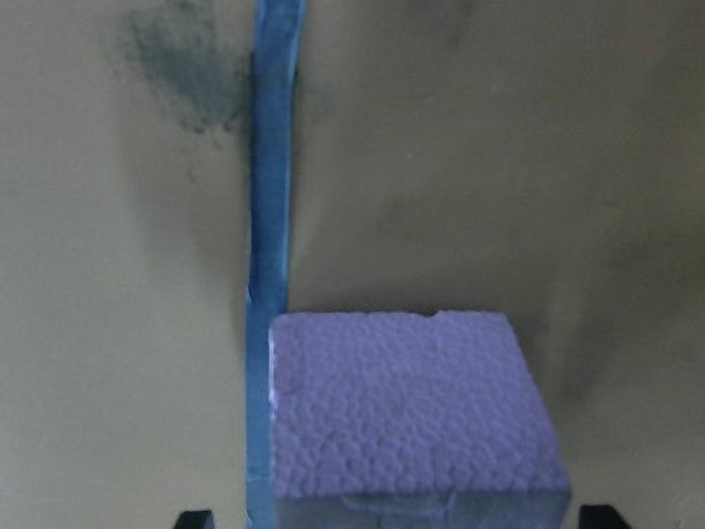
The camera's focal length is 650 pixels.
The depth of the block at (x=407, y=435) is 12.7 cm.
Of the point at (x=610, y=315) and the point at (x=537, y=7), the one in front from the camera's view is the point at (x=537, y=7).
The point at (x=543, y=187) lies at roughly 15.0 cm from the camera.
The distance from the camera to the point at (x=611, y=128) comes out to 14.3 cm.
